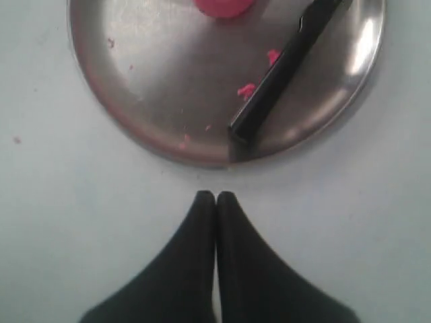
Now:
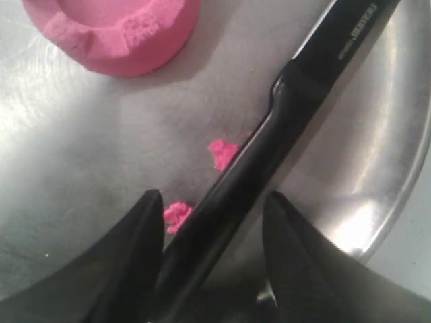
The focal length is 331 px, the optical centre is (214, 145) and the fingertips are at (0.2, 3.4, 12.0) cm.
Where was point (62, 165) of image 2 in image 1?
[189, 63]
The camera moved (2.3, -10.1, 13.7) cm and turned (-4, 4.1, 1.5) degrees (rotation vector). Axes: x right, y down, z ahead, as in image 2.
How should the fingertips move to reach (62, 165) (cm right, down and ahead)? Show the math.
Match in image 1: (189, 63)
Lens distortion: small
With the camera's turn undone = (189, 63) rotated by (4, -4.1, -1.5) degrees = (162, 38)
Parallax in y = 38 - 165 = -127 px
Pixels from centre = 38 - 145 = -107 px
Depth = (focal length * move down - pixels from centre * move ahead) / parallax = (331 * (-10.1) - (-107) * 13.7) / (-127) = (-3343.1 - (-1465.9)) / (-127) = -1877.2 / (-127) = 14.8 cm
Right of the camera = (x - centre x) * depth / focal length = (62 - 214) * 14.8 / 331 = -6.8 cm
Down from the camera = (y - centre y) * depth / focal length = (165 - 145) * 14.8 / 331 = 0.9 cm
Offset = (right, down, depth) - fingertips = (-6.8, 0.9, 14.8) - (0.2, 3.4, 12.0) = (-7.0, -2.5, 2.8) cm
Between the fingers? no
